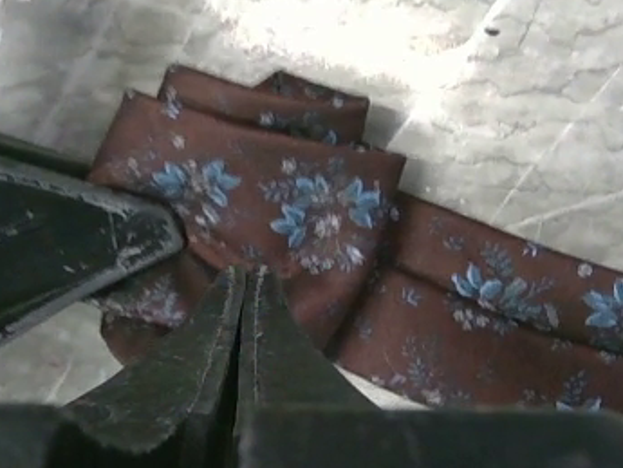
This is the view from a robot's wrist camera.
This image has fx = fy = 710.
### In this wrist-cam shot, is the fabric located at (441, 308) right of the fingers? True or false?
True

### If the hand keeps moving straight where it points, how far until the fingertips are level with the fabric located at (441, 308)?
Approximately 0.7 inches.

